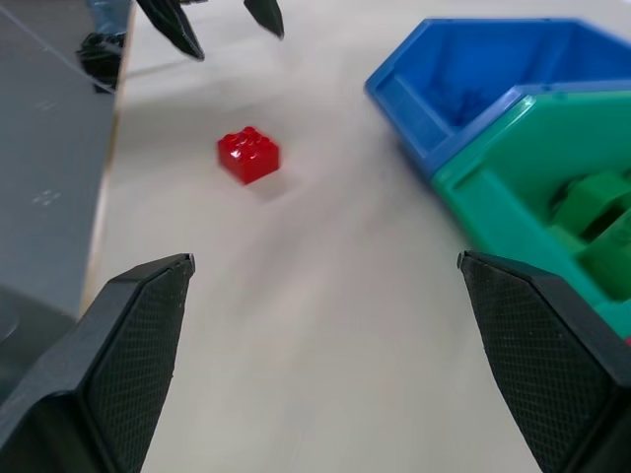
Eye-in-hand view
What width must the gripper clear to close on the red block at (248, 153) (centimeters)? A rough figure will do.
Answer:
4 cm
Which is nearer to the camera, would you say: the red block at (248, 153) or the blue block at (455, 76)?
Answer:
the red block
